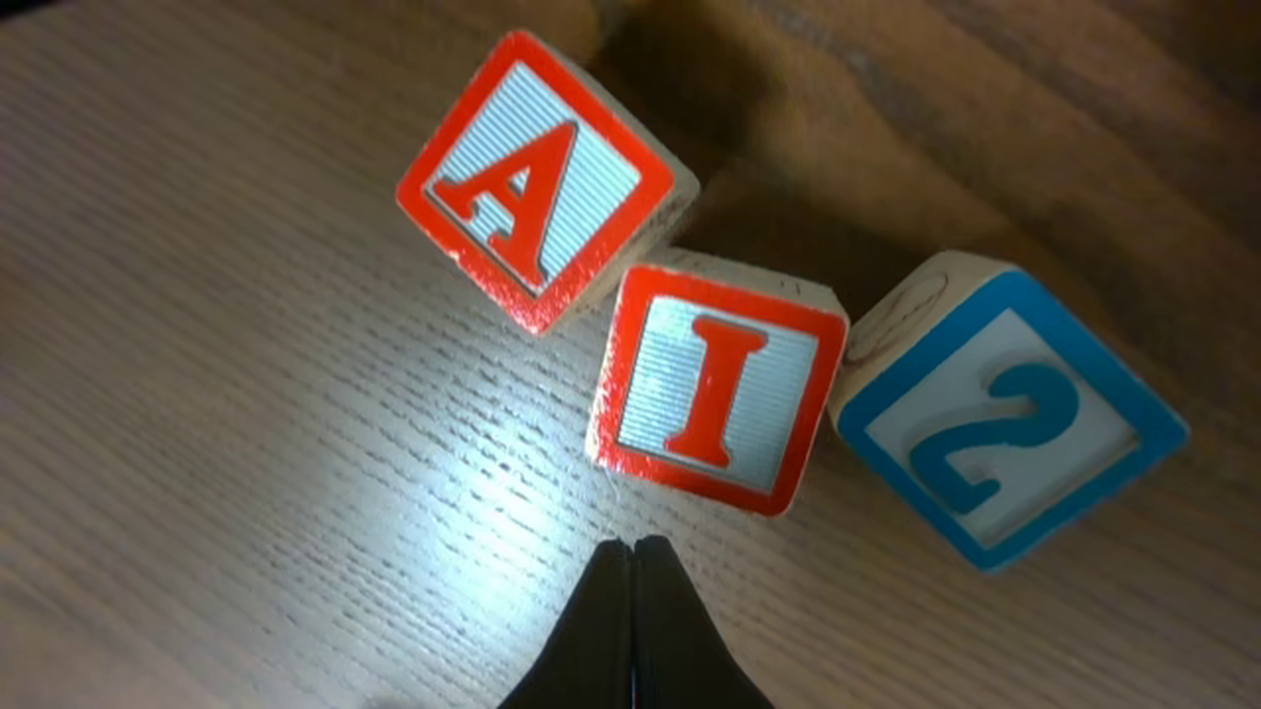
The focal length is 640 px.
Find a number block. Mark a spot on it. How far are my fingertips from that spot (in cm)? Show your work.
Where the fingertips would meet: pixel (623, 586), depth ≈ 9.5 cm
Number block: pixel (730, 327), depth ≈ 8.3 cm
Ahead = object depth − fingertip depth = 8.3 − 9.5 = -1.2 cm
Right of the fingertips ≈ 1.4 cm
Down from the fingertips ≈ -3.8 cm
Straight-line distance = √(ahead² + right² + down²) = √((-1.2)² + 1.4² + (-3.8)²) = 4.2 cm
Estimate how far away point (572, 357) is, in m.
0.121
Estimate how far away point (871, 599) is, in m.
0.119
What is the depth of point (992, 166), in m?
0.099
